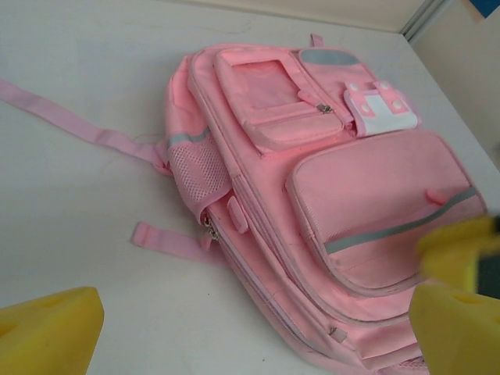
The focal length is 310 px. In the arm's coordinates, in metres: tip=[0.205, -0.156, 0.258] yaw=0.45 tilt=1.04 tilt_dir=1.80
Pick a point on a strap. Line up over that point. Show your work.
Strap: pixel (170, 242)
Where the gripper would land: (167, 351)
Gap right in the picture ≈ -0.011 m
Gap up in the picture ≈ 0.109 m
Picture right, in the arm's axes = (cos(yaw), sin(yaw)) = (cos(0.45), sin(0.45)) = (0.900, 0.435)
Picture up, in the arm's axes = (-sin(yaw), cos(yaw)) = (-0.435, 0.900)
Move = gap right × picture right + gap up × picture up = -0.011 × (0.900, 0.435) + 0.109 × (-0.435, 0.900) = (-0.057, 0.093) m
Goal = tip + move = (0.205, -0.156) + (-0.057, 0.093) = (0.148, -0.063) m
Length of the move = √((-0.057)² + 0.093²) = 0.109 m
Already lined up (within 0.02 m)? 0.109 ≥ 0.02, so no
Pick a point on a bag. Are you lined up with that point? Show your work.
Bag: pixel (316, 210)
Where the gripper would land: (167, 351)
Gap right in the picture ≈ 0.107 m
Gap up in the picture ≈ 0.111 m
Picture right, in the arm's axes = (cos(yaw), sin(yaw)) = (cos(0.45), sin(0.45)) = (0.900, 0.435)
Picture up, in the arm's axes = (-sin(yaw), cos(yaw)) = (-0.435, 0.900)
Move = gap right × picture right + gap up × picture up = 0.107 × (0.900, 0.435) + 0.111 × (-0.435, 0.900) = (0.048, 0.146) m
Goal = tip + move = (0.205, -0.156) + (0.048, 0.146) = (0.253, -0.010) m
Length of the move = √(0.048² + 0.146²) = 0.154 m
Lined up (within 0.02 m)? 0.154 ≥ 0.02, so no
